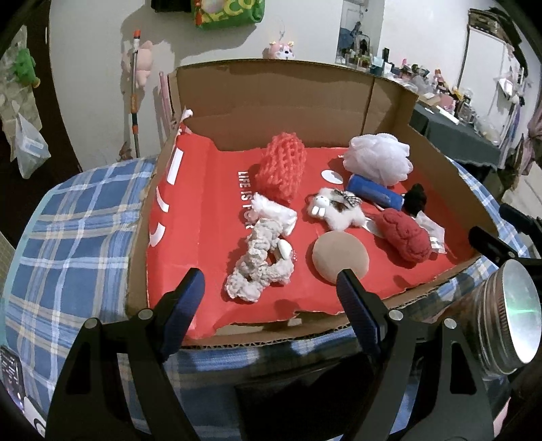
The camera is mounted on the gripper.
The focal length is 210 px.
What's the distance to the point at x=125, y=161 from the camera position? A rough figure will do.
Looks like 11 inches.

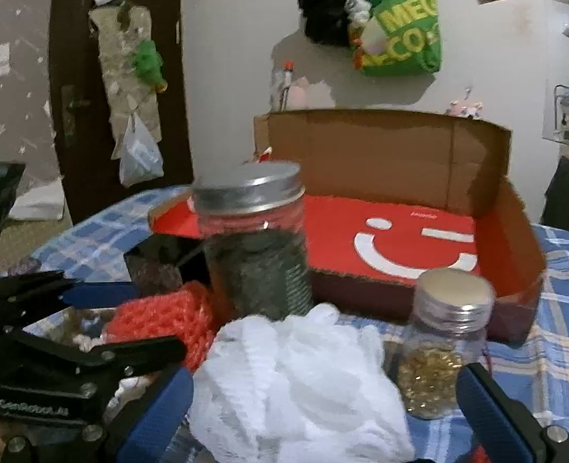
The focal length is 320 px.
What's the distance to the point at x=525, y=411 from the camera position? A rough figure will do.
Looks like 2 inches.

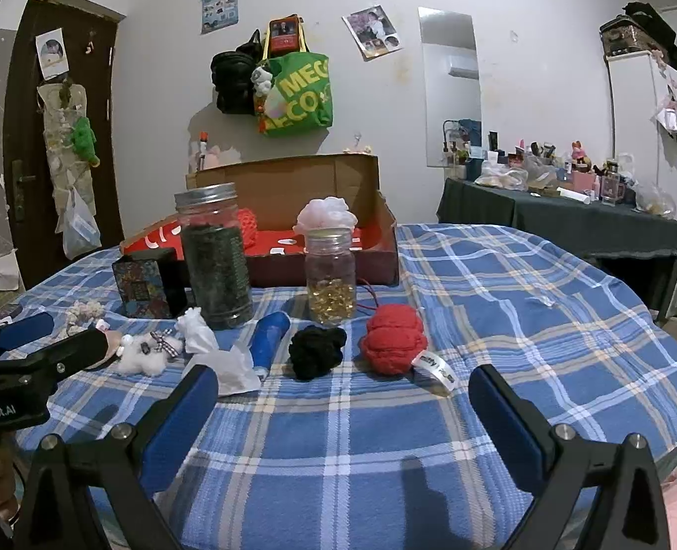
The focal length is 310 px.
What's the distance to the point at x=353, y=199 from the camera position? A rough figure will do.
Looks like 21 inches.

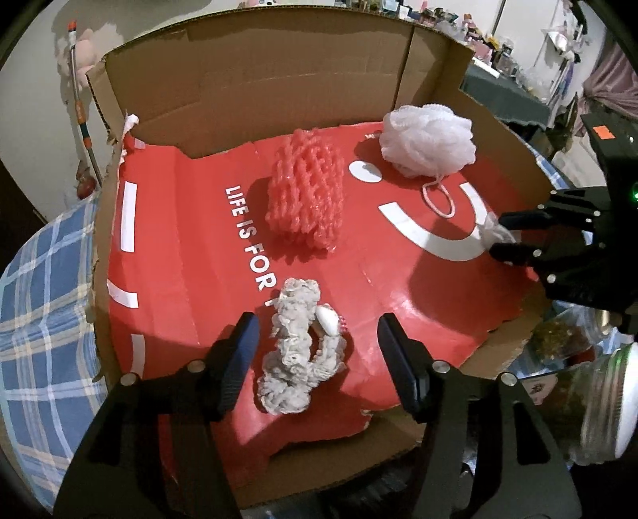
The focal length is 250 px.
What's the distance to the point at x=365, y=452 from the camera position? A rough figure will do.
Looks like 3 inches.

